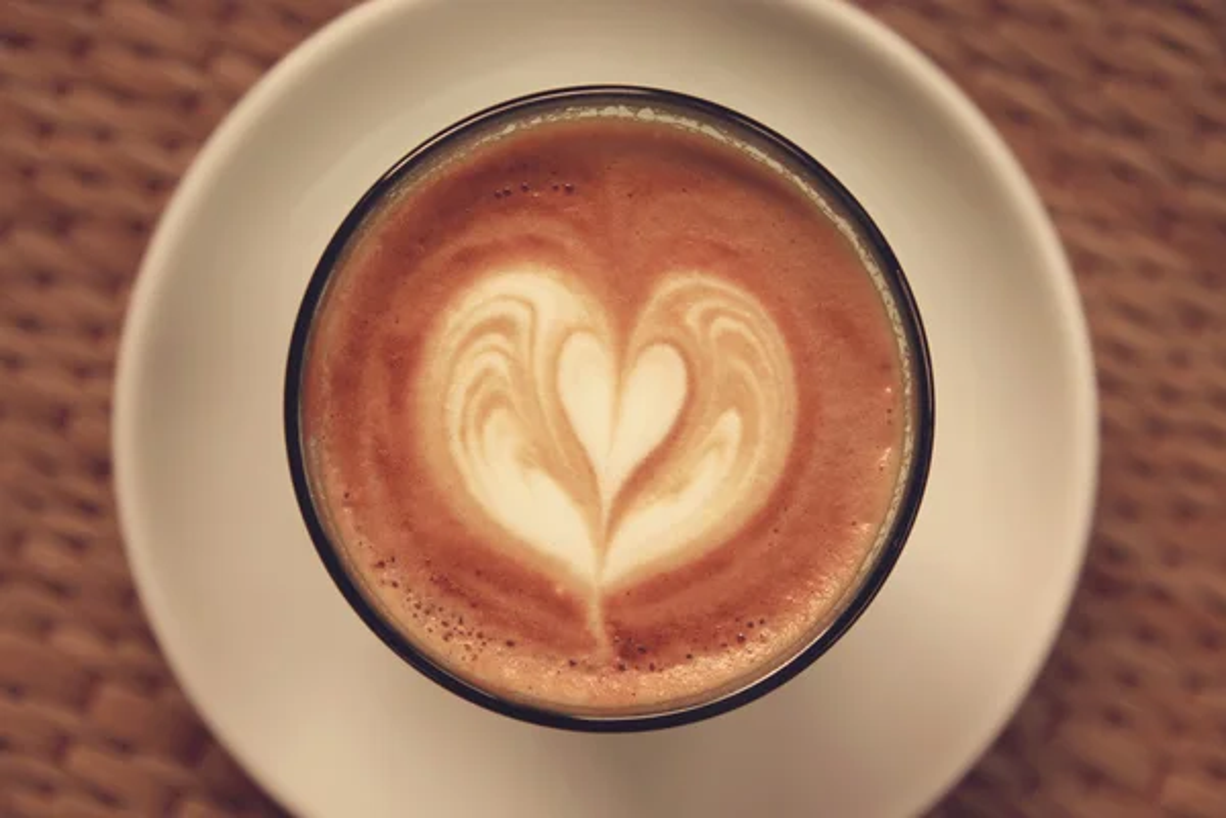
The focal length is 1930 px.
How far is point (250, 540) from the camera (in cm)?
26.6
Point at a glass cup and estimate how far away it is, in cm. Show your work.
Position in the image: (879, 277)
Edge pixels: (297, 320), (928, 467)
Span in the image = √((928 − 297)² + (467 − 320)²) = 648 px
True span ≈ 8.5 cm
Depth = focal length × true span ÷ span in the image = 1930 × 8.5 ÷ 648 = 25.3 cm
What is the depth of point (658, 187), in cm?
25.8
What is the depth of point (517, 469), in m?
0.258
